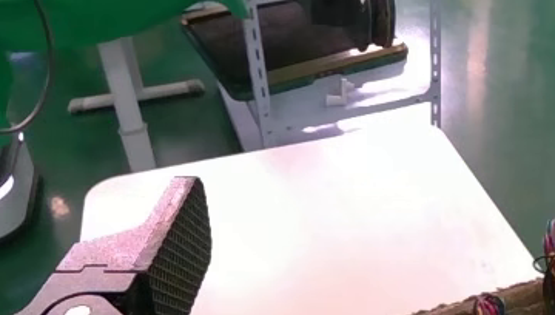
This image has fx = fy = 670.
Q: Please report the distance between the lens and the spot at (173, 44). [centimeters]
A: That's 305.1 centimeters.
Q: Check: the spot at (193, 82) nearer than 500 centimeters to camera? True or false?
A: true
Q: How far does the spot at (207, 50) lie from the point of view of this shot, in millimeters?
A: About 1982 millimeters.
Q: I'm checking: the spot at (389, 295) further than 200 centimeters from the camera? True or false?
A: false
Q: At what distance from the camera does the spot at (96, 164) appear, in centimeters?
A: Its depth is about 230.4 centimeters.
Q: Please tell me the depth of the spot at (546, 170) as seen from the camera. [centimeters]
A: It's 195.3 centimeters away.
